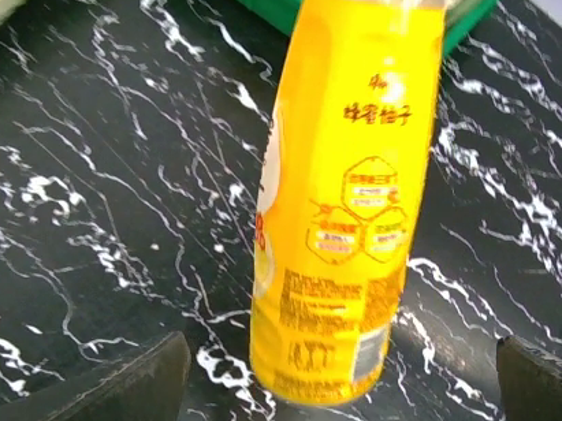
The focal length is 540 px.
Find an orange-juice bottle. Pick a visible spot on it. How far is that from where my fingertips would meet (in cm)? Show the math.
Where the fingertips would meet: pixel (338, 346), depth: about 14.9 cm
Orange-juice bottle: pixel (353, 111), depth: about 17.6 cm
Forward = object depth - fingertip depth = 17.6 - 14.9 = 2.7 cm
Right of the fingertips: about 0.5 cm
Down from the fingertips: about -7.4 cm
Straight-line distance = sqrt(forward^2 + right^2 + down^2) = sqrt(2.7^2 + 0.5^2 + (-7.4)^2) = 7.9 cm
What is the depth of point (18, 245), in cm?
39.2
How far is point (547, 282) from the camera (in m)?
0.490
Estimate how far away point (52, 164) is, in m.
0.423
